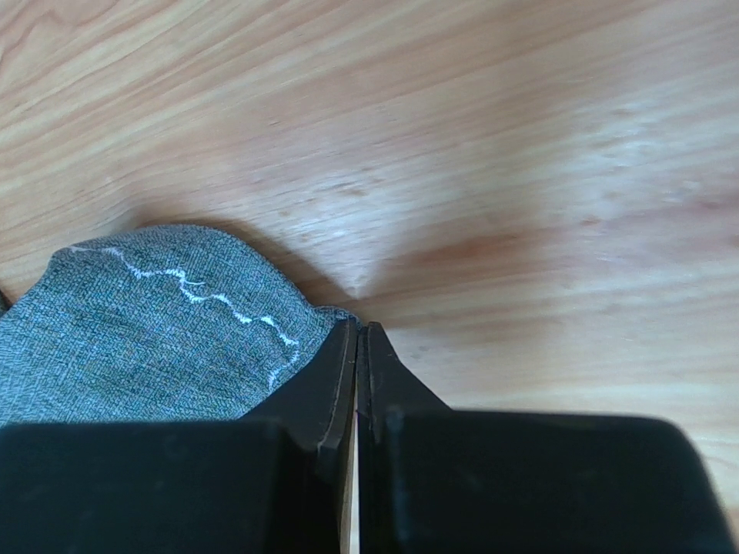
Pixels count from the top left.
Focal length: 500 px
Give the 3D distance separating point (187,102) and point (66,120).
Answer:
4.7 centimetres
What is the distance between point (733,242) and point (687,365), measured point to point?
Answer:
3.5 centimetres
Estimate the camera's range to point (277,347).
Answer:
15.8 centimetres
